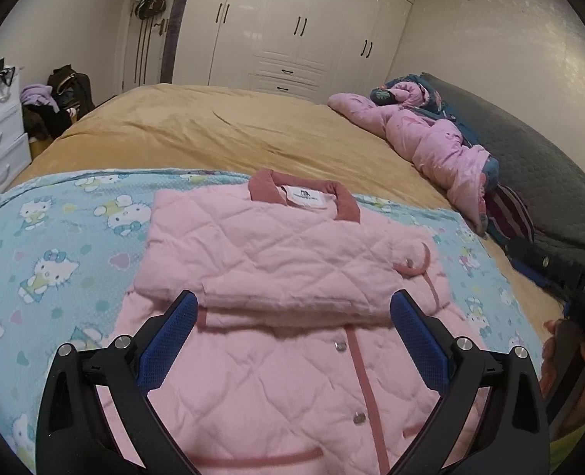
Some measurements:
Q1. Find the depth of pixel (450, 196). (Unit: centimetres)
A1. 80.9

Q2. Which of pixel (153, 66) and pixel (351, 102) is the camera farther from?
A2. pixel (153, 66)

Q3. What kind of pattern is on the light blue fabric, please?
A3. A floral pattern

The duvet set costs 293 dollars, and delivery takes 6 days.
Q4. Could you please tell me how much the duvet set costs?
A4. The duvet set costs 293 dollars.

Q5. Answer this for the image: the tan sheet at (231, 134) closer to the camera than the point at (428, 137)? Reply YES or NO.
A5. YES.

Q6. What depth would a depth sensor at the camera report for the point at (278, 260) in centimetres?
A6. 28.4

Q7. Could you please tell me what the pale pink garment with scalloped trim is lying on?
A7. A floral blanket

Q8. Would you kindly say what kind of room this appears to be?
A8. A bedroom

